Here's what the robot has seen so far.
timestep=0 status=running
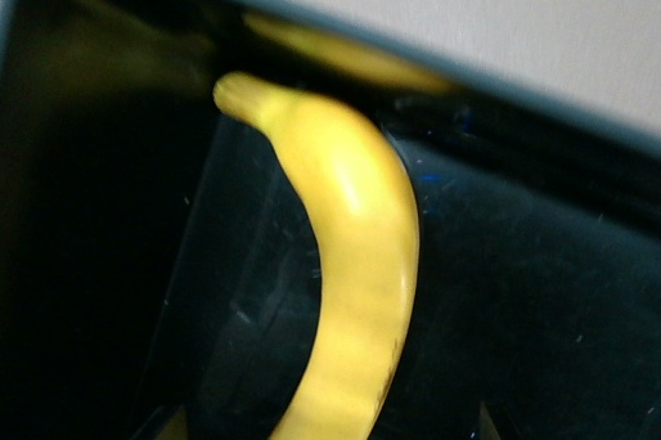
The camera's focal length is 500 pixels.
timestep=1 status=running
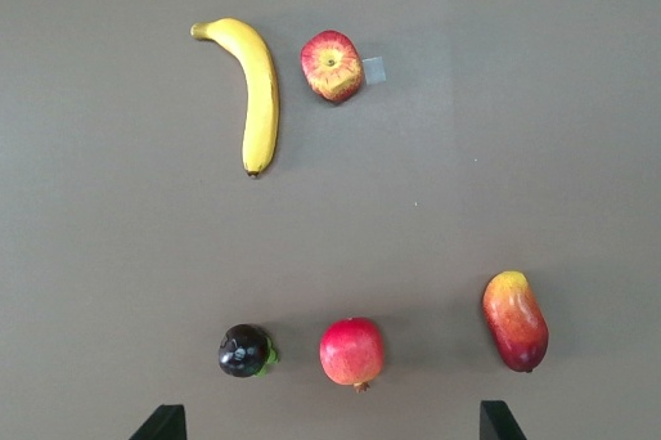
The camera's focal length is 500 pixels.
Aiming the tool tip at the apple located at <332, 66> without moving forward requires 29 millimeters left and 200 millimeters up.
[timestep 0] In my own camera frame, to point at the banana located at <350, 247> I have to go up.
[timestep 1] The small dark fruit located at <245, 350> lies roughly 444 millimeters from the fingertips.
